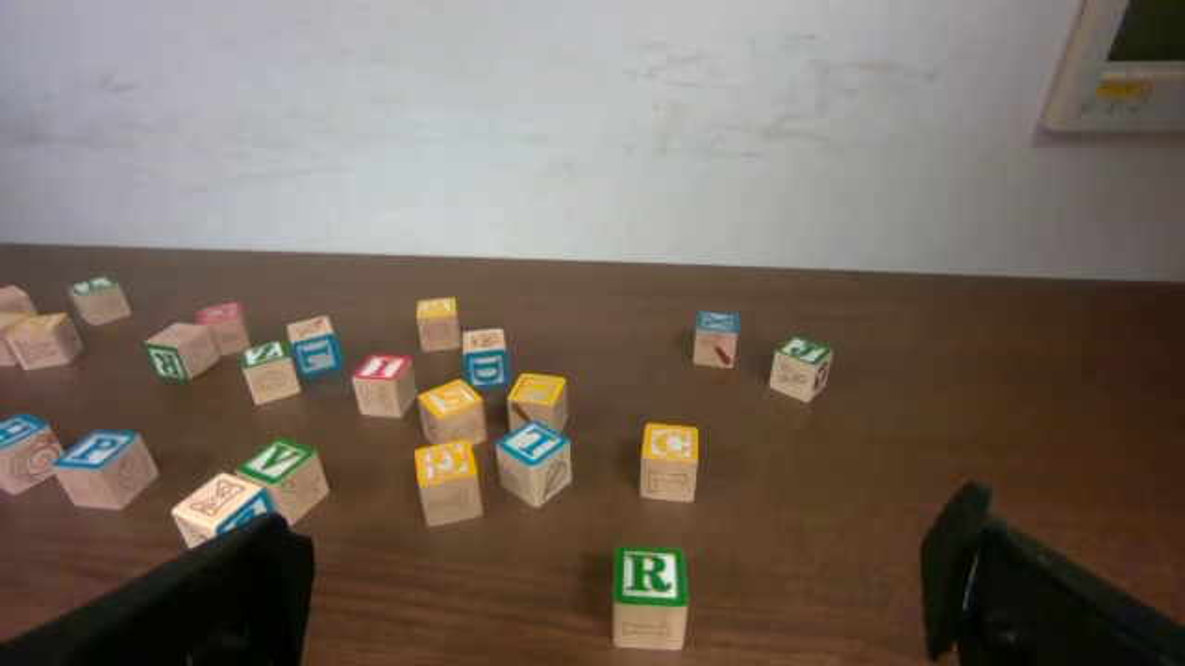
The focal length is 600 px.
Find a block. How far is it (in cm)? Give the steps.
Pixel: (104, 470)
Edge pixels: (83, 438), (130, 501)
Size in the image = √((130 − 83)² + (501 − 438)²) = 79 px
Physical size ≈ 4.4 cm
Depth = focal length × physical size / size in the image = 600 × 4.4 / 79 = 33.4 cm
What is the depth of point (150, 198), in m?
0.657
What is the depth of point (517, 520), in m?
0.325
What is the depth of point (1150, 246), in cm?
56.8
